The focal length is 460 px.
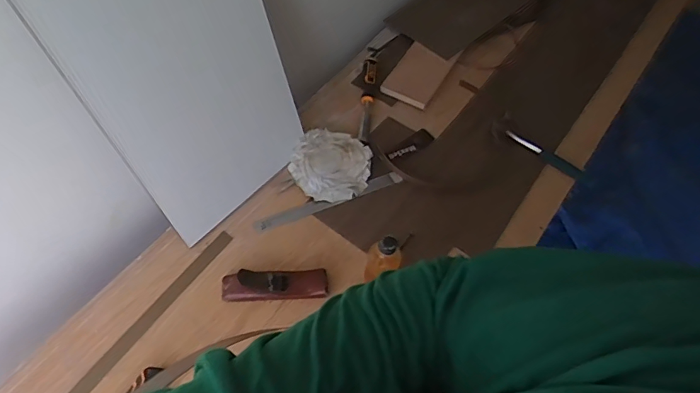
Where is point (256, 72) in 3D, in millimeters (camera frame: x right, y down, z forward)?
(-181, -240, 887)

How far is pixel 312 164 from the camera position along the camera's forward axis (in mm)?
1004

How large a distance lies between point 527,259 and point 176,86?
0.709 meters

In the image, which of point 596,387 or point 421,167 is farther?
point 421,167

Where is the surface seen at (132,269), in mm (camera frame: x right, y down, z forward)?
(-416, 140, 860)

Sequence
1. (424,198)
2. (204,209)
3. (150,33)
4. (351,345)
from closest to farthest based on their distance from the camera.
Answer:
1. (351,345)
2. (150,33)
3. (204,209)
4. (424,198)

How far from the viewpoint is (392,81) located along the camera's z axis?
51.16 inches

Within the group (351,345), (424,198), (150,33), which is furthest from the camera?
(424,198)

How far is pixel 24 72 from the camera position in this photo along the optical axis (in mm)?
895

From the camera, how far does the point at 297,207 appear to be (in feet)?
3.166

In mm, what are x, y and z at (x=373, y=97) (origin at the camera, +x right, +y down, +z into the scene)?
(55, -233, 1104)

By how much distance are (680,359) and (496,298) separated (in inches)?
4.74

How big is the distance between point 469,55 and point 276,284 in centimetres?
80.8

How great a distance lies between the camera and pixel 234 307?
83.7 centimetres

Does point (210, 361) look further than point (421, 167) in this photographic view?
No

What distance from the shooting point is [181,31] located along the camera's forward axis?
2.615 ft

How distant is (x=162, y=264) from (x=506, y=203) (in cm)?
74.6

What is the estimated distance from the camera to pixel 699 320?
0.212 m

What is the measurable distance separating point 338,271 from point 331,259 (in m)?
0.030

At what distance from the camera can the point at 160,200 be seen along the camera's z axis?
0.851 meters

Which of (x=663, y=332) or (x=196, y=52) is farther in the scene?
(x=196, y=52)

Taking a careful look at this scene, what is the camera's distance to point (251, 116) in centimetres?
92.6

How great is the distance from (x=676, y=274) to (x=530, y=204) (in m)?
0.823
